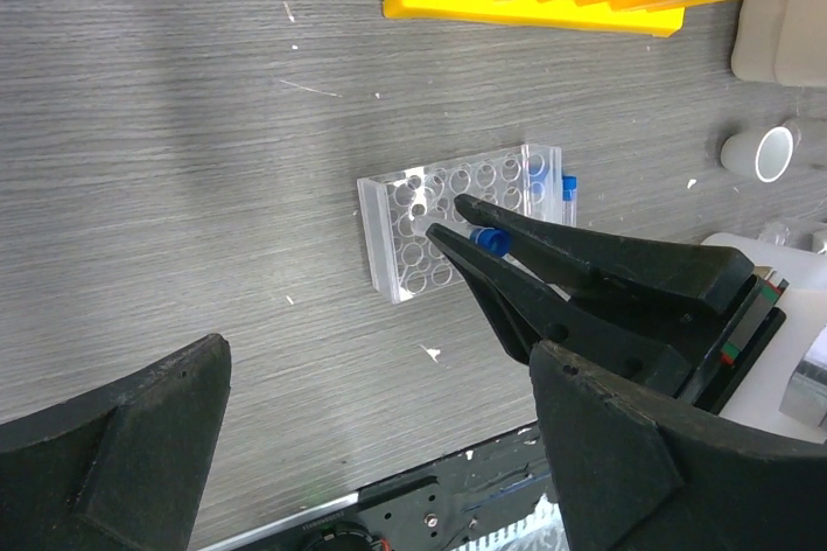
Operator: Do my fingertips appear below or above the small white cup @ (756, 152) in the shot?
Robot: Below.
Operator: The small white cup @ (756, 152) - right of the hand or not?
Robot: Yes.
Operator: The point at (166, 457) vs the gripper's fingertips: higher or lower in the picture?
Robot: Lower.
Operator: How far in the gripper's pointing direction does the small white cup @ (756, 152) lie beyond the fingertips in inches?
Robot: Around 10.4 inches.
